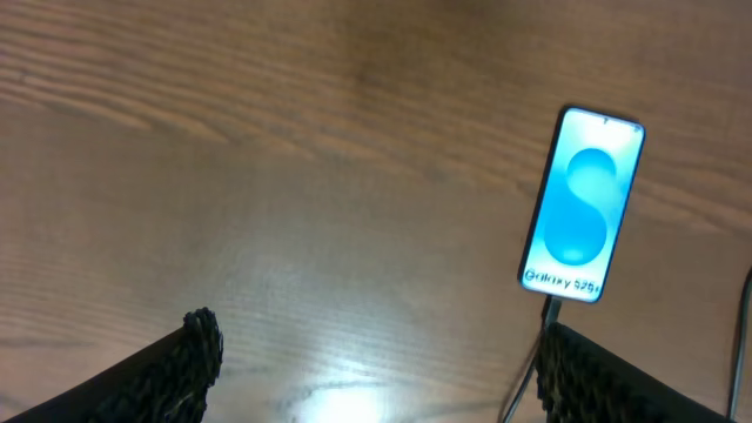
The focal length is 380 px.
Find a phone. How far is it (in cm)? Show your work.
Pixel: (599, 139)
Edge pixels: (557, 295), (605, 114)
Span in the image = √((605 - 557)² + (295 - 114)²) = 187 px
Actual span ≈ 15.8 cm
Depth = focal length × actual span / span in the image = 380 × 15.8 / 187 = 32.1 cm
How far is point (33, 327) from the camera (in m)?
0.306
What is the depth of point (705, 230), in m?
0.341
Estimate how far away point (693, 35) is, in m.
0.325
